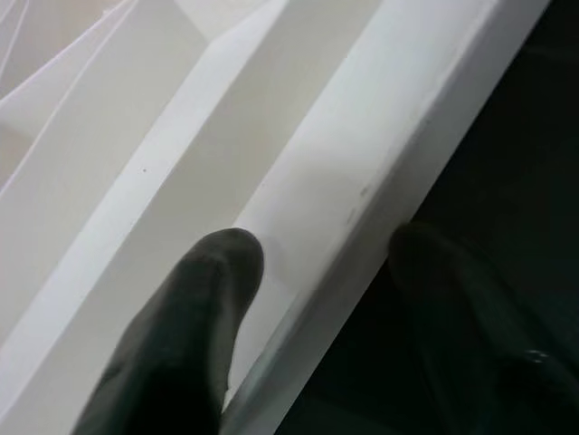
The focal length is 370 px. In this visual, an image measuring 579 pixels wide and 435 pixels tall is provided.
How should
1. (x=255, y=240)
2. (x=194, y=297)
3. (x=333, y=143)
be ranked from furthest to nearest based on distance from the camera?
(x=333, y=143) > (x=255, y=240) > (x=194, y=297)

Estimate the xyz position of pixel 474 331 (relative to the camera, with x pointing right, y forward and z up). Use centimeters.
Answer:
(3.1, 6.2, -2.0)

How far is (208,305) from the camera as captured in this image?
0.208 ft

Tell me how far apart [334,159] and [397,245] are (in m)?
0.05

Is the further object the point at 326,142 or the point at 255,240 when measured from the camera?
the point at 326,142

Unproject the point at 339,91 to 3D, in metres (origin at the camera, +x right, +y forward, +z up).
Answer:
(0.018, 0.141, 0.047)

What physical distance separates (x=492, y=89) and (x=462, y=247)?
49mm

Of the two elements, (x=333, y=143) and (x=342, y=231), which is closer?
(x=342, y=231)

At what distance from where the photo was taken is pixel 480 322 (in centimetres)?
6.1

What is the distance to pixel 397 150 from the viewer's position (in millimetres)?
80

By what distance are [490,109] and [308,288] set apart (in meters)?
0.07

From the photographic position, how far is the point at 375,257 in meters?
0.09

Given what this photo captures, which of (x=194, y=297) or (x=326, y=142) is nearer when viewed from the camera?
(x=194, y=297)

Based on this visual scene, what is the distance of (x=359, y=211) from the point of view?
0.08 m

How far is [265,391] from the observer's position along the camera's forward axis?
7.7cm

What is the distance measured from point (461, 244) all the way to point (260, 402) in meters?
0.05

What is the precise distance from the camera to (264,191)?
0.477 feet

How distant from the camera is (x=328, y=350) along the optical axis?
0.10 m

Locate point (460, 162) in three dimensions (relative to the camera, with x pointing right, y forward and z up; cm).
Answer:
(4.7, 10.2, 1.4)

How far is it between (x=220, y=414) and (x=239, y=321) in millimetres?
19

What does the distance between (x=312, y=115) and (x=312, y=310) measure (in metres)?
0.09

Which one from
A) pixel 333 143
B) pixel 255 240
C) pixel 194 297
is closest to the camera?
pixel 194 297

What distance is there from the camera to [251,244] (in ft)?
0.29
